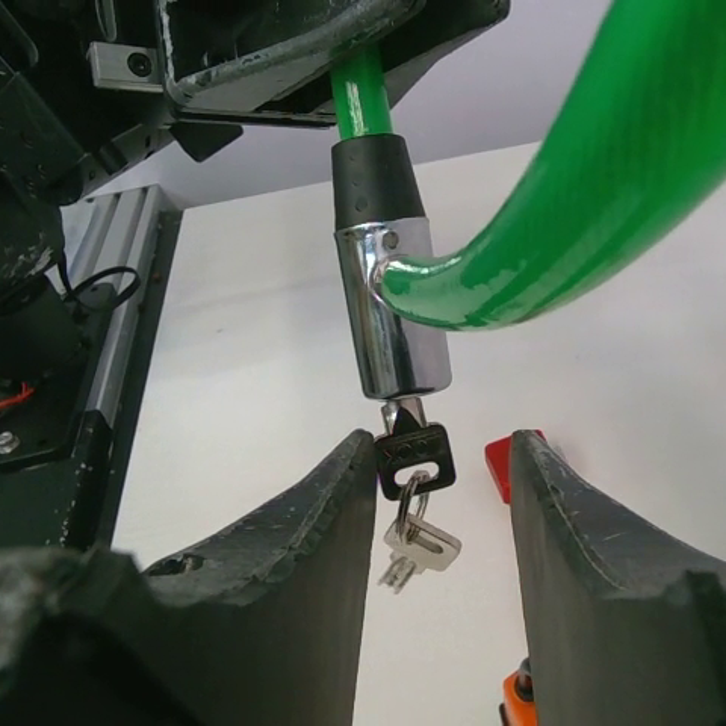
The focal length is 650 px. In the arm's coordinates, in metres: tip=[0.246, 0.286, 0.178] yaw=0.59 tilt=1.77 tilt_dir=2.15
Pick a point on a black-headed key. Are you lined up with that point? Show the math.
Black-headed key: pixel (415, 459)
Where the gripper would land if lowered straight down: (440, 442)
Gap right in the picture ≈ -0.006 m
Gap up in the picture ≈ -0.008 m
Picture right, in the arm's axes = (cos(yaw), sin(yaw)) = (cos(0.59), sin(0.59)) = (0.831, 0.556)
Picture up, in the arm's axes = (-sin(yaw), cos(yaw)) = (-0.556, 0.831)
Move = gap right * picture right + gap up * picture up = -0.006 * (0.831, 0.556) + (-0.008) * (-0.556, 0.831) = (-0.001, -0.010) m
New position = tip + move = (0.246, 0.286) + (-0.001, -0.010) = (0.245, 0.276) m
Length of the move = sqrt((-0.001)^2 + (-0.010)^2) = 0.010 m
Lined up (within 0.02 m)? 0.010 < 0.02, so yes
